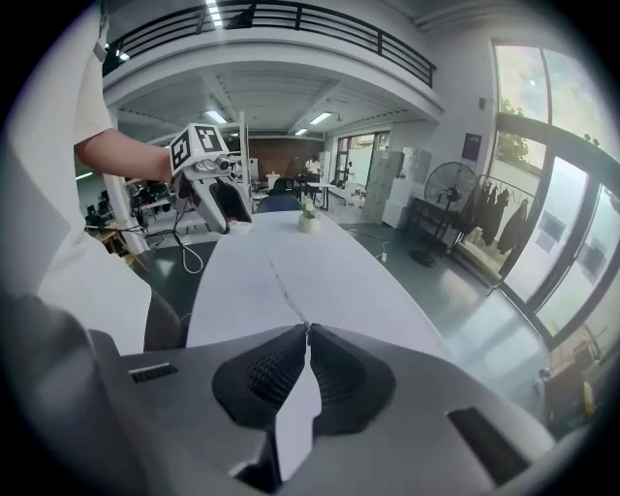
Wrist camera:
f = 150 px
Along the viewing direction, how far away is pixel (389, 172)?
about 2914 millimetres
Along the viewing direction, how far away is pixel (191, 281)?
about 1389 millimetres
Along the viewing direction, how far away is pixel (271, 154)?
about 5451 millimetres
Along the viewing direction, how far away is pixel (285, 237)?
about 747 millimetres
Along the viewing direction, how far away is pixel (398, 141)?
about 2869 millimetres
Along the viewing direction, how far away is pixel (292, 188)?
about 2074 millimetres
